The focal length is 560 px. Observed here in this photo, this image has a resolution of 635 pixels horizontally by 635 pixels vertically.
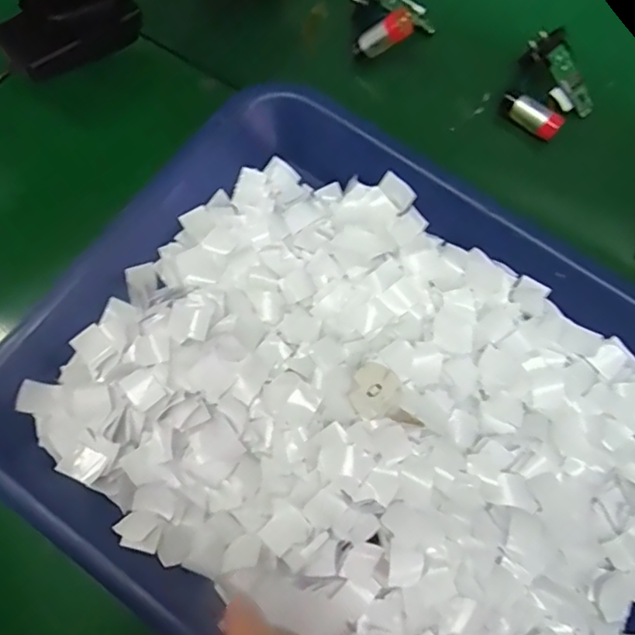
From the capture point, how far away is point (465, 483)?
25.9 centimetres

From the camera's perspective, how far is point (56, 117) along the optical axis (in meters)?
0.35

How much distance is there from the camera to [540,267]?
28.4 centimetres

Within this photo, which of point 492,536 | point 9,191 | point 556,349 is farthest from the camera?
point 9,191

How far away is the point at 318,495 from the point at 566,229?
0.22 metres

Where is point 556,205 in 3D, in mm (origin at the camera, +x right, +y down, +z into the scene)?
(147, -69, 342)

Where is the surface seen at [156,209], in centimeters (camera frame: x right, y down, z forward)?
(-8.4, -5.6, 28.8)

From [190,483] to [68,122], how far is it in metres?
0.25

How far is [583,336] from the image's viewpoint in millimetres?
285

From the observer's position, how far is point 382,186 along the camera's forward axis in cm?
30.5

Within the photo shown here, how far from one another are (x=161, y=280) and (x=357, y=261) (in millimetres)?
104

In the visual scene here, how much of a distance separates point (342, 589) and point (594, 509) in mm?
125

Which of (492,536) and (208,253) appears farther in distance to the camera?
(208,253)

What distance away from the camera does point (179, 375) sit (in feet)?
0.88

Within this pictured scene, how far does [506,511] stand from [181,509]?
150 mm

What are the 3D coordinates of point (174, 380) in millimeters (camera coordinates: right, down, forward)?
(-69, 30, 269)

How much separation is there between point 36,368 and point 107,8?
0.19 m

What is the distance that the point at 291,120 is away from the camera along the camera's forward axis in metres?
0.32

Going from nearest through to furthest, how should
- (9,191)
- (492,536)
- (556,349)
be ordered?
(492,536) → (556,349) → (9,191)

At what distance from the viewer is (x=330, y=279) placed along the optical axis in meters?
0.29

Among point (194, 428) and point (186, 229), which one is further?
point (186, 229)

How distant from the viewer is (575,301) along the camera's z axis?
283mm

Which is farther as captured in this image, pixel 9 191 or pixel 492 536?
pixel 9 191
